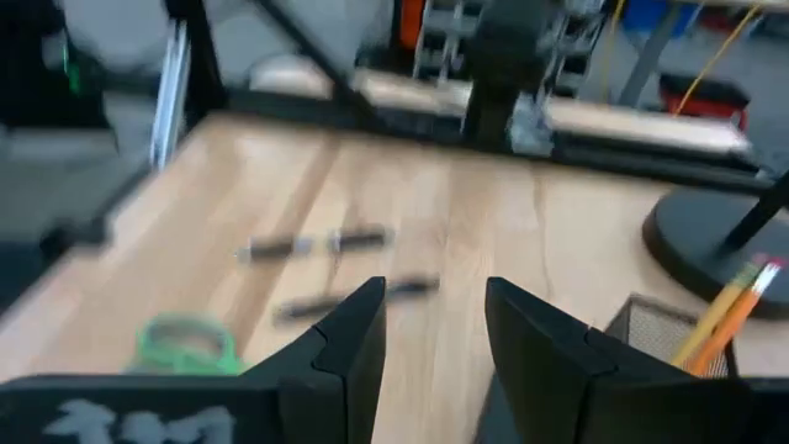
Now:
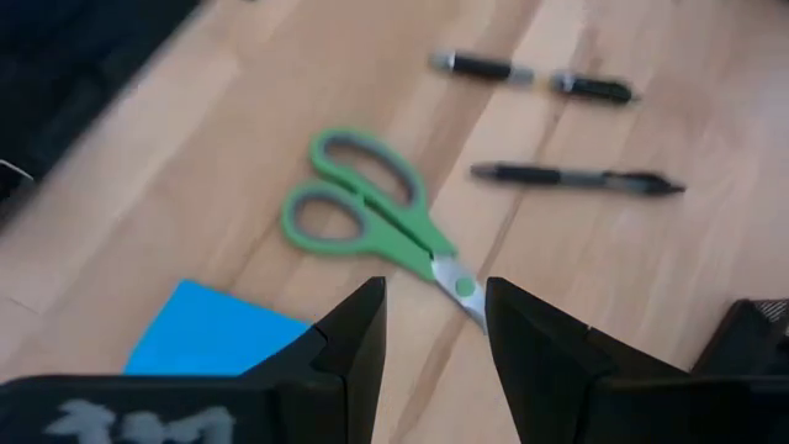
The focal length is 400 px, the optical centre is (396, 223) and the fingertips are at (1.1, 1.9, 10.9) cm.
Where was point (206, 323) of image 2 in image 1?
out of view
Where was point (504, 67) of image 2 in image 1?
[289, 243]
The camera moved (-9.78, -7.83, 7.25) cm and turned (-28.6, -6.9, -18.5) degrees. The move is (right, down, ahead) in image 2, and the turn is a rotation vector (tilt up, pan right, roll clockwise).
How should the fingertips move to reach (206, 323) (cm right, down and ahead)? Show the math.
Match in image 1: out of view, so can't triangulate
Depth by eye ≈ 19.1 cm
Right of the camera = (x - centre x) · depth / focal length = (206 - 396) · 19.1 / 400 = -9.1 cm
Down from the camera = (y - centre y) · depth / focal length = (323 - 223) · 19.1 / 400 = 4.8 cm
From the fingertips = (right, down, depth) - fingertips = (-9.1, 4.8, 19.1) - (1.1, 1.9, 10.9) = (-10.2, 2.9, 8.2) cm
Between the fingers? no
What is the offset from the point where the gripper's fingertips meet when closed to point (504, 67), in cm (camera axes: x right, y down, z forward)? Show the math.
Match in image 1: (289, 243)
Lens distortion: small
Without the rotation = (289, 243) rotated by (28.6, 6.9, 18.5) degrees = (363, 3)
Shift in x = 363 - 504 = -141 px
Pixels from centre = 363 - 396 = -33 px
Depth = (focal length · move right - pixels from centre · move ahead) / shift = (400 · (-9.78) - (-33) · 7.25) / (-141) = (-3912 - (-239.25)) / (-141) = -3672.75 / (-141) = 26.0 cm
Right of the camera = (x - centre x) · depth / focal length = (504 - 396) · 26.0 / 400 = 7.0 cm
Down from the camera = (y - centre y) · depth / focal length = (67 - 223) · 26.0 / 400 = -10.1 cm
From the fingertips = (right, down, depth) - fingertips = (7.0, -10.1, 26.0) - (1.1, 1.9, 10.9) = (5.9, -12.0, 15.1) cm
Between the fingers? no
